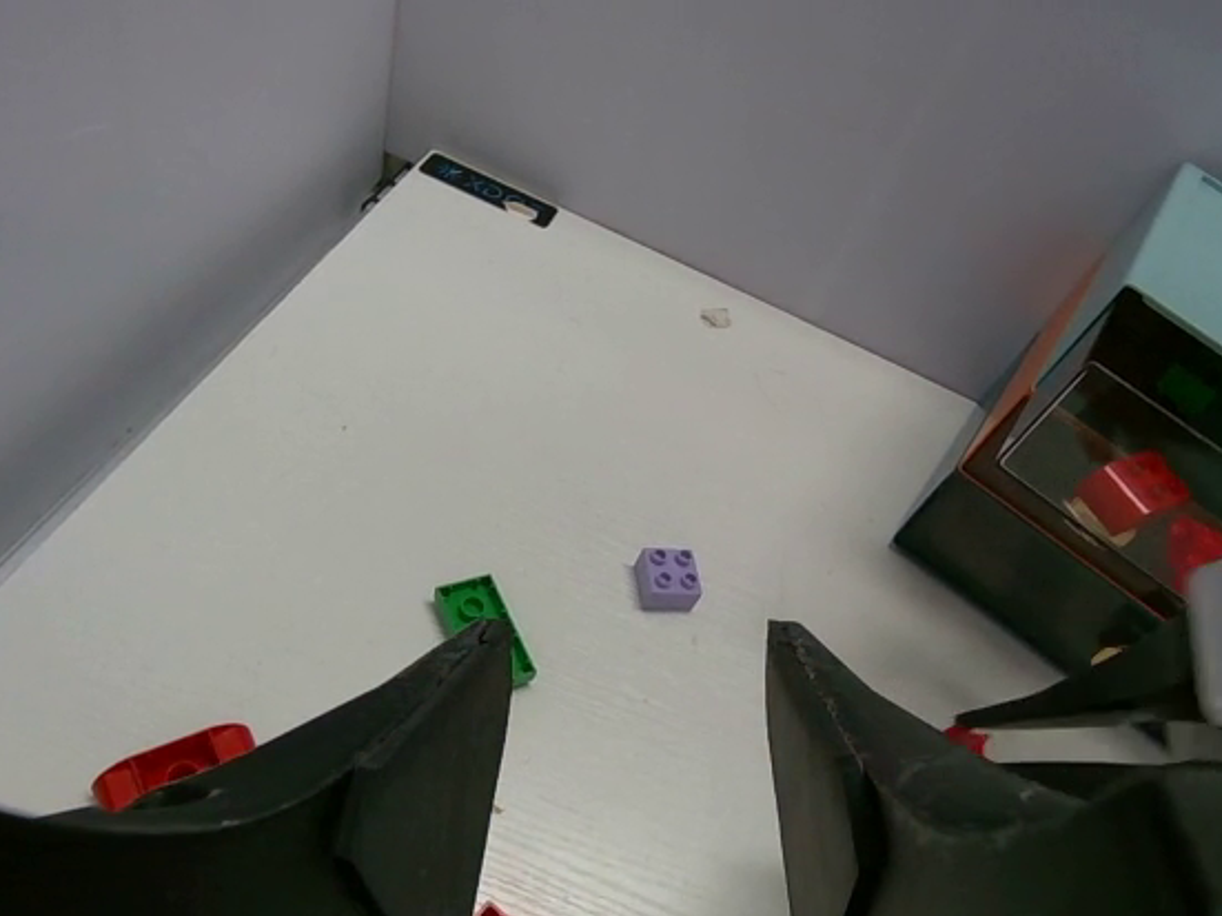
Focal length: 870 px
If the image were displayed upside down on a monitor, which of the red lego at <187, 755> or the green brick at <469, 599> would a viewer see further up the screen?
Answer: the red lego
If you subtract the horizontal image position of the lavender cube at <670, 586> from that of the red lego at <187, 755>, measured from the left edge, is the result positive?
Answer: no
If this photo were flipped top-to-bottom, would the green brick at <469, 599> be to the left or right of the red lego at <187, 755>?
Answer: right
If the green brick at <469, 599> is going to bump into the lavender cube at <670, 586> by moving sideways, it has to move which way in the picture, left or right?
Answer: right
